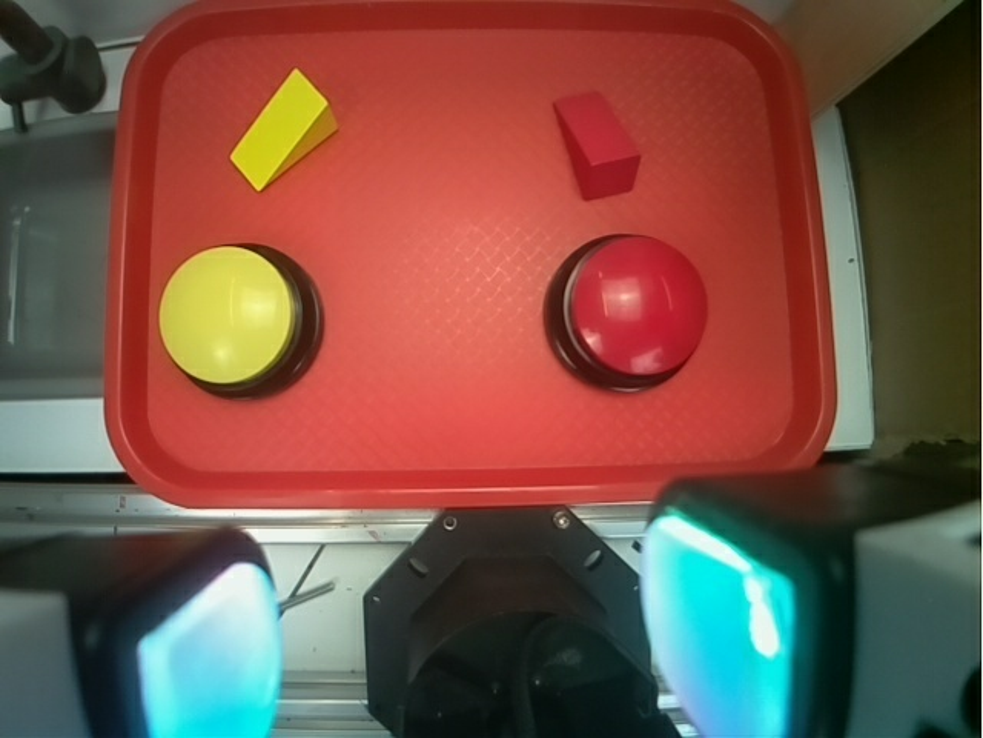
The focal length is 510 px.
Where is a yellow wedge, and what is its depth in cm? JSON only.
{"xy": [281, 129], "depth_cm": 28.4}
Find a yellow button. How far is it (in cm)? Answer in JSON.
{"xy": [232, 317], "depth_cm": 26.0}
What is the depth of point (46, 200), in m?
0.320
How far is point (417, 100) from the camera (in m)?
0.303
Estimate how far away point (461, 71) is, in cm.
30.5
